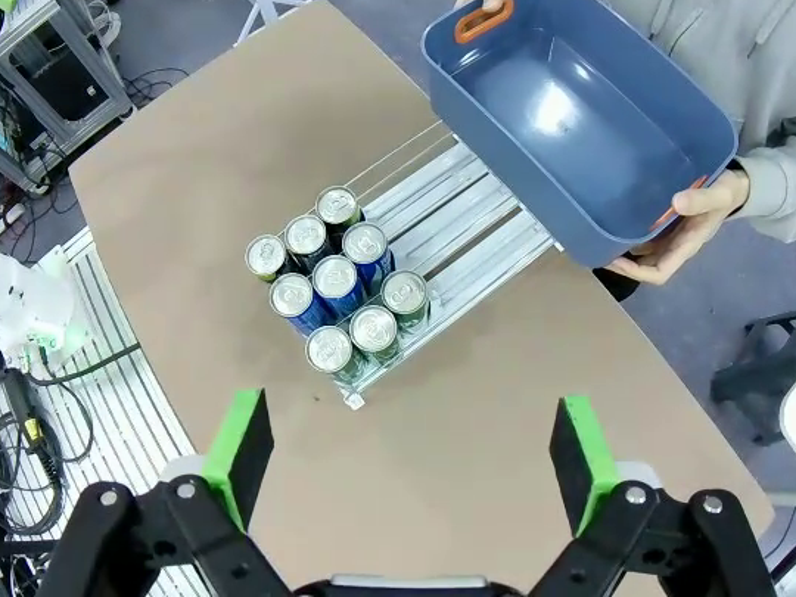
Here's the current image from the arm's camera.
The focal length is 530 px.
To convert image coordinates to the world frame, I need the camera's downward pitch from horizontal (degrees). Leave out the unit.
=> 74
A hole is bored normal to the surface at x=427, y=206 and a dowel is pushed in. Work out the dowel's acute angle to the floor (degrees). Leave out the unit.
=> 89
